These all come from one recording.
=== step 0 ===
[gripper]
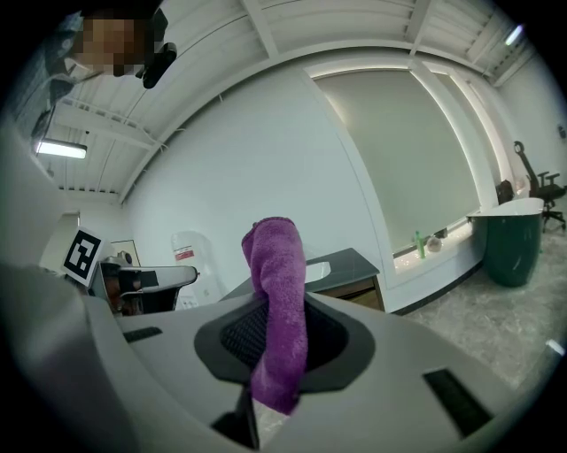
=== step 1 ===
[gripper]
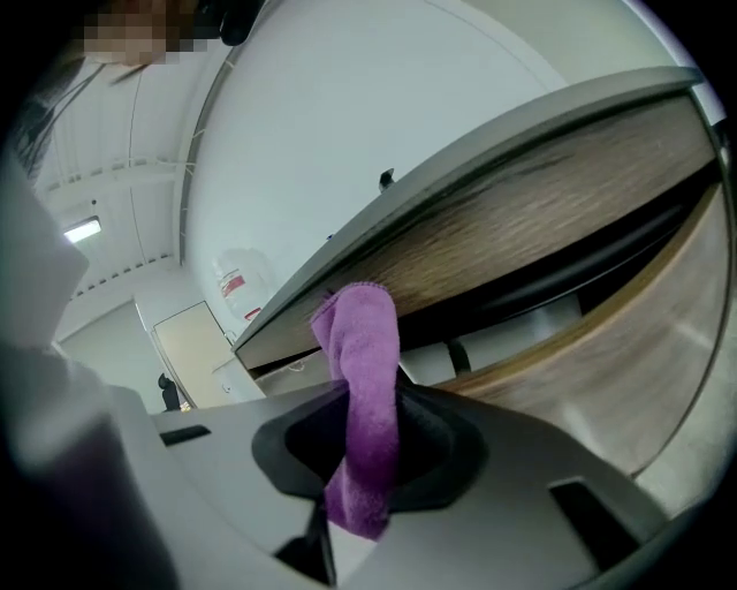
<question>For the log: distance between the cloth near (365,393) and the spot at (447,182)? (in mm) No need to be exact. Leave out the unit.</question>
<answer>114</answer>
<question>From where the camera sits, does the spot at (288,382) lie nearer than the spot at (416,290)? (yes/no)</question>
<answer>No.</answer>
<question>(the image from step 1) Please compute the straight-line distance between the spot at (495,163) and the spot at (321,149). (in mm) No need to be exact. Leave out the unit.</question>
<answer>745</answer>
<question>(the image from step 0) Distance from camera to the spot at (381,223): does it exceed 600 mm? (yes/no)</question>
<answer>Yes.</answer>
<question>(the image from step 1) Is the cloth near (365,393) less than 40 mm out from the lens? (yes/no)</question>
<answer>No.</answer>
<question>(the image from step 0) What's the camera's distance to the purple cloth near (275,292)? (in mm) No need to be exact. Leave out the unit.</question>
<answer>86</answer>
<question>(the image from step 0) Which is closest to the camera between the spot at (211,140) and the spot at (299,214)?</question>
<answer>spot at (299,214)</answer>
